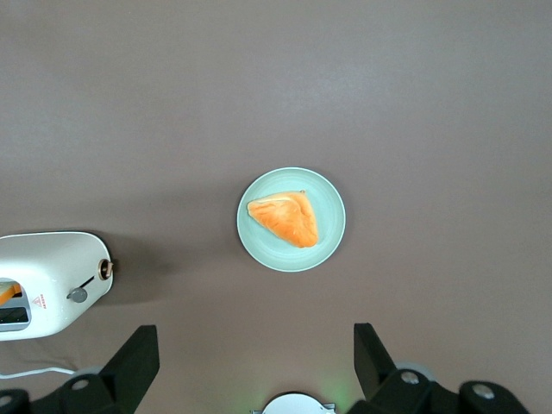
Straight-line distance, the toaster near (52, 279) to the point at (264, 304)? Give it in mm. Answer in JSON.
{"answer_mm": 370}
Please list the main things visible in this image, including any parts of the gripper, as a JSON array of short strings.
["toaster", "slice of bread", "plate", "white cable", "black gripper fingers", "white rounded object at the bottom edge"]
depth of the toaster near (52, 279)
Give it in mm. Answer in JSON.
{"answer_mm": 493}
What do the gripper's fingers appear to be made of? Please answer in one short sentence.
The gripper's fingers appear to be made of black plastic with metal screws.
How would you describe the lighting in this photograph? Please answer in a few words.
Soft and fairly even, with faint shadows.
